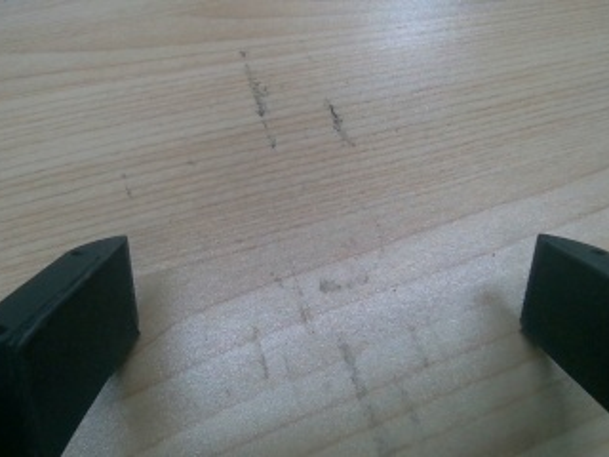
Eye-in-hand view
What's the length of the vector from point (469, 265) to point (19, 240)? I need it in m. Looks like 0.117 metres.
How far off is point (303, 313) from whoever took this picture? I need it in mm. 99 millimetres, roughly.
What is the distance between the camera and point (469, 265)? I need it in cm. It's about 10.6 centimetres away.
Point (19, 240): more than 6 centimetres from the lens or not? Yes
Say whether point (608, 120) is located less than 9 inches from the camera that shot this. Yes
